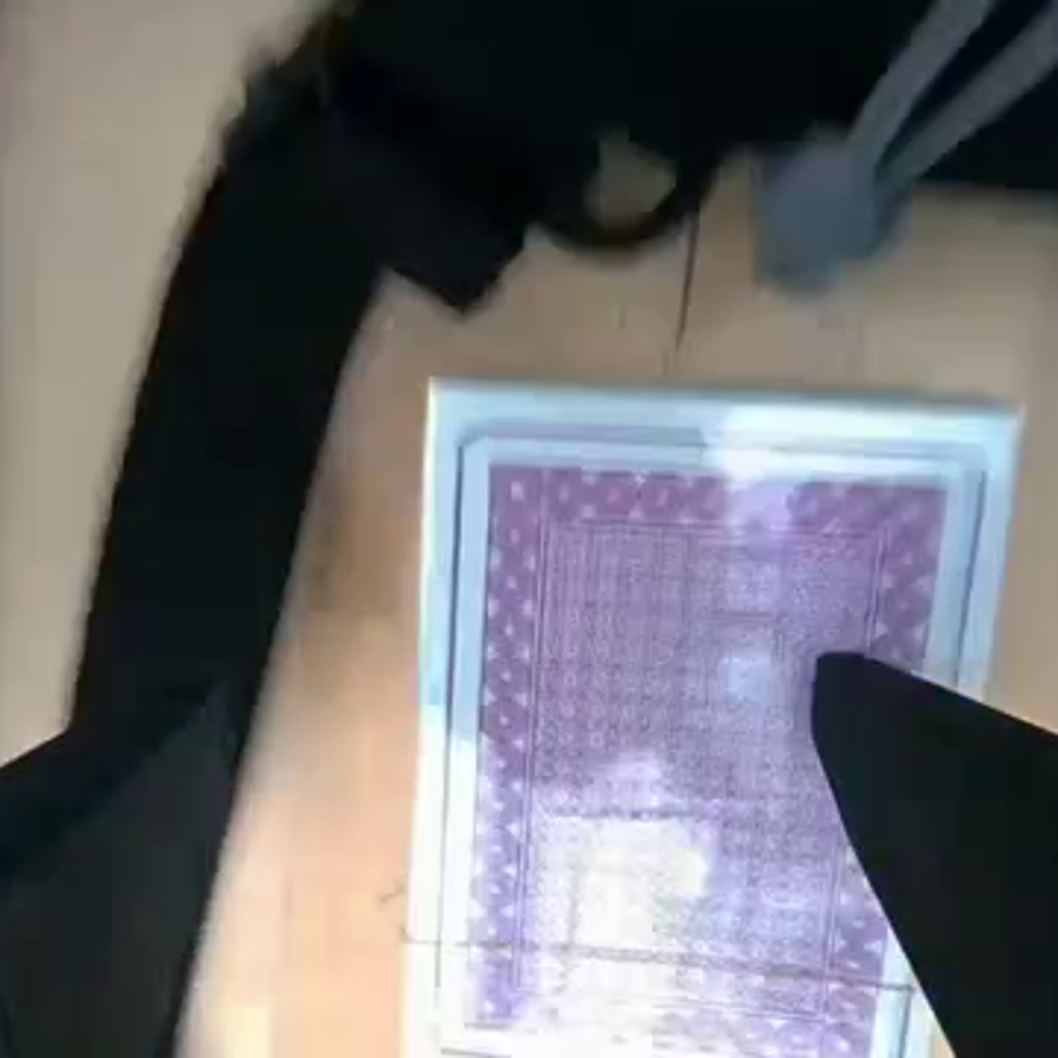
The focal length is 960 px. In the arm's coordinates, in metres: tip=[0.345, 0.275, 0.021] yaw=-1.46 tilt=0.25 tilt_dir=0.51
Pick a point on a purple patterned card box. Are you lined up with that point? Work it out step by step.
Purple patterned card box: pixel (692, 601)
Spot straight below the gripper: (538, 667)
Gap right in the image ~ 0.019 m
Gap up in the image ~ 0.010 m
Image right, in the arm's axes = (cos(yaw), sin(yaw)) = (cos(-1.46), sin(-1.46)) = (0.111, -0.994)
Image up, in the arm's axes = (-sin(yaw), cos(yaw)) = (0.994, 0.111)
Move = gap right * image right + gap up * image up = 0.019 * (0.111, -0.994) + 0.010 * (0.994, 0.111) = (0.012, -0.018) m
New position = tip + move = (0.345, 0.275) + (0.012, -0.018) = (0.357, 0.257) m
Length of the move = sqrt(0.012**2 + (-0.018)**2) = 0.022 m
Lined up (within 0.02 m)? 0.022 >= 0.02, so no
